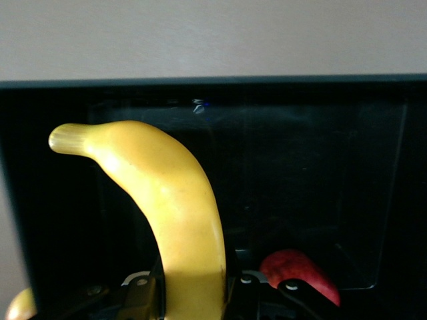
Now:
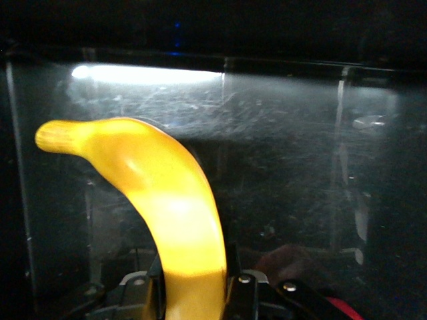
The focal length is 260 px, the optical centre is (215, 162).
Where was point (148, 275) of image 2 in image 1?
on the gripper
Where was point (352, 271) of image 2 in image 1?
[332, 238]
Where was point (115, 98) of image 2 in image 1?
hidden
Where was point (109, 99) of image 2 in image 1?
hidden
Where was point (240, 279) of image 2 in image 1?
on the gripper
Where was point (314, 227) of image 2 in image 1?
[299, 206]
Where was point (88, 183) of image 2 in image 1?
hidden
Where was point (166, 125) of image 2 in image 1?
hidden
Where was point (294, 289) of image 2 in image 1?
on the gripper
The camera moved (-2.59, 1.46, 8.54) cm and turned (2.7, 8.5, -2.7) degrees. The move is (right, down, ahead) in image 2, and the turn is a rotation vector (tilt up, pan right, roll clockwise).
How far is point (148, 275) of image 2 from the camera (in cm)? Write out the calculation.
In image 1: it moves with the camera, so can't triangulate
Estimated depth ≈ 12.4 cm
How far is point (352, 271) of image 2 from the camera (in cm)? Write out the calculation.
In image 1: (332, 238)
Lens distortion: small
With the camera's turn undone = (332, 238) rotated by (-2.7, -8.5, 2.7) degrees = (286, 252)
Shift in x = 286 - 352 = -66 px
Pixels from centre = 286 - 215 = 71 px
Depth = (focal length × move right - pixels from centre × move ahead) / shift = (260 × (-2.59) - 71 × 8.54) / (-66) = (-673.4 - 606.34) / (-66) = -1279.74 / (-66) = 19.4 cm
